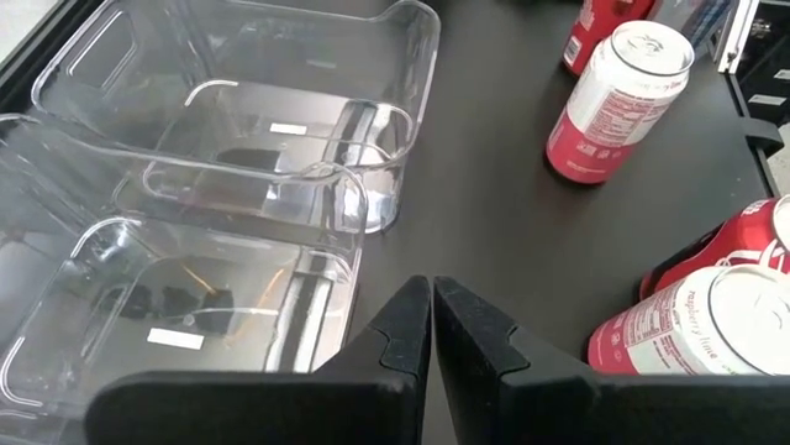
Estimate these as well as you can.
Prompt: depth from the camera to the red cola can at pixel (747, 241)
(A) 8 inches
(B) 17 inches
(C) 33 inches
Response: A

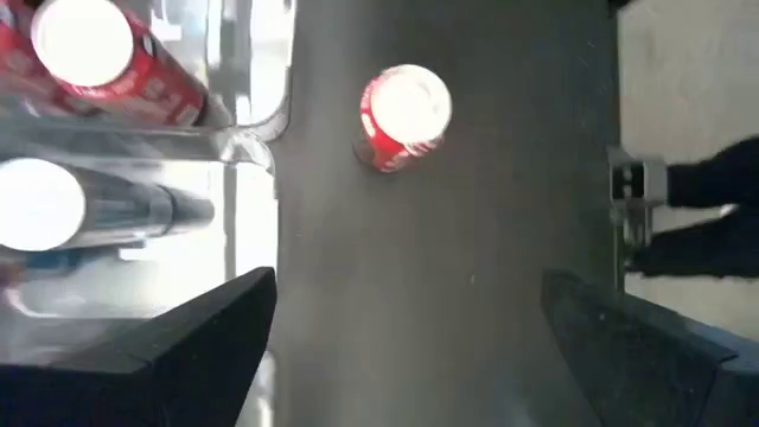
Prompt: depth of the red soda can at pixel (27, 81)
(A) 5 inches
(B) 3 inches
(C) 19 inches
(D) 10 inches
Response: D

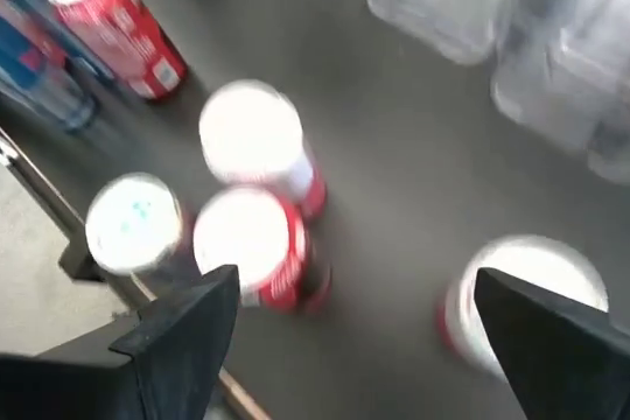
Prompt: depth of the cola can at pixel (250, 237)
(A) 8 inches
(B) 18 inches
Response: A

